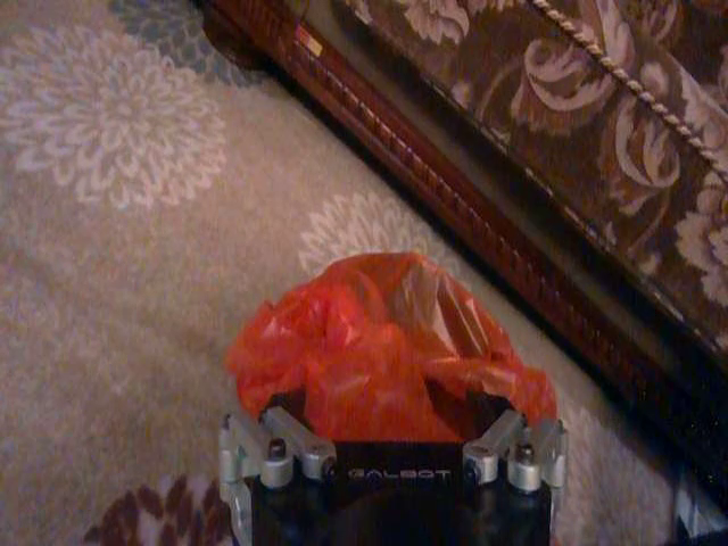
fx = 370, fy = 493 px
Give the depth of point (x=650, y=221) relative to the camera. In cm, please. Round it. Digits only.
61
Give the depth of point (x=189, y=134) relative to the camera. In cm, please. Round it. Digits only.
66
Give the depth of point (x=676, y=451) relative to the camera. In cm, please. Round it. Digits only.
100
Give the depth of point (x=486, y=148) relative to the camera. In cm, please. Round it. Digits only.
72
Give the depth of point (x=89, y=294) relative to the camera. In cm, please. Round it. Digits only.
46
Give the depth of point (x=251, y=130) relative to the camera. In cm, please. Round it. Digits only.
75
